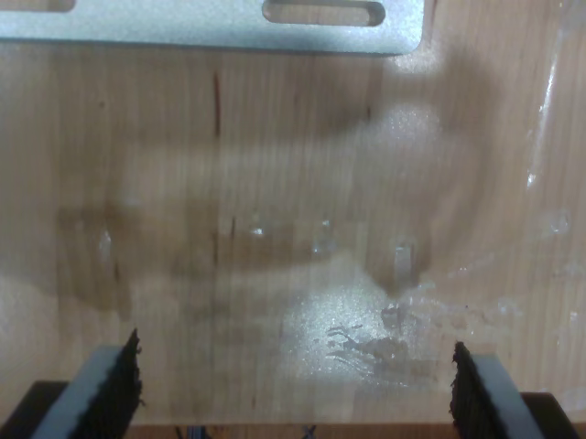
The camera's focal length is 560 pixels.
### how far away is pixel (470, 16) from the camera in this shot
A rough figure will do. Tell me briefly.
Around 0.15 metres.

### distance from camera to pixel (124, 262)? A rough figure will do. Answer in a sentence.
I'd say 0.16 metres.

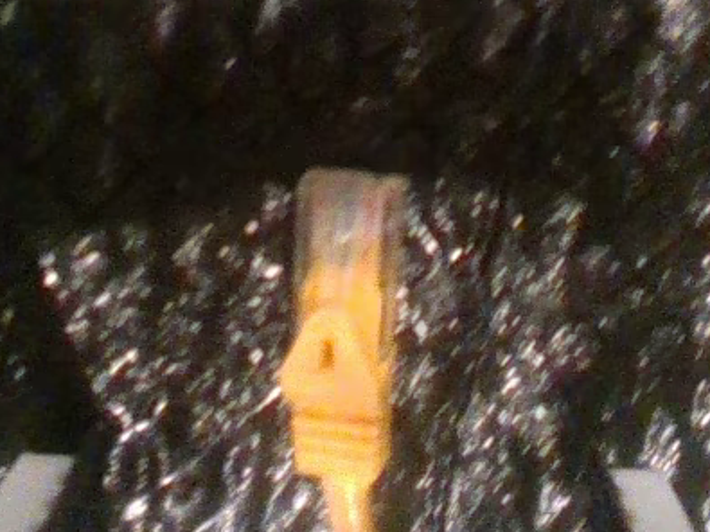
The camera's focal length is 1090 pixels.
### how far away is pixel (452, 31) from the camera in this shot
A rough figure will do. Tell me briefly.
Around 0.12 metres.

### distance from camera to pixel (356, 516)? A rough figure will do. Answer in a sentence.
I'd say 0.15 metres.

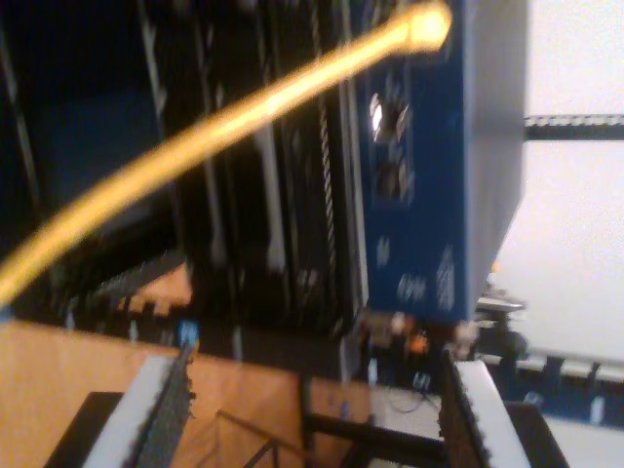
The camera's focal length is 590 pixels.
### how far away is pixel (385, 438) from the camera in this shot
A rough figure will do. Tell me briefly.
Around 2.31 metres.

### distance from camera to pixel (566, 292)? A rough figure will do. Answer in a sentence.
I'd say 1.41 metres.

